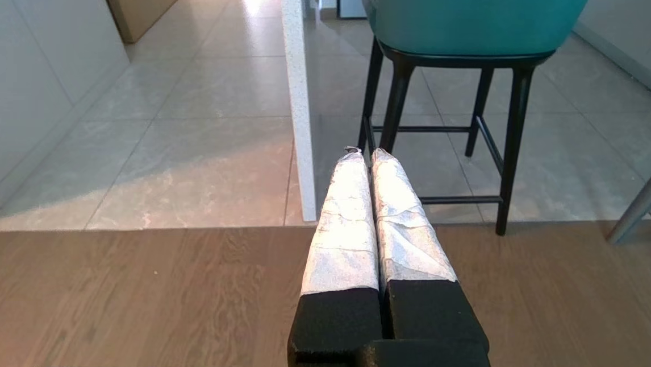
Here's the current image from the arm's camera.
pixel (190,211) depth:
119 cm.
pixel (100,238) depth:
112 cm.
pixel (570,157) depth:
133 cm.
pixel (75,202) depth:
124 cm.
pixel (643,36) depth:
164 cm.
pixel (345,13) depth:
242 cm.
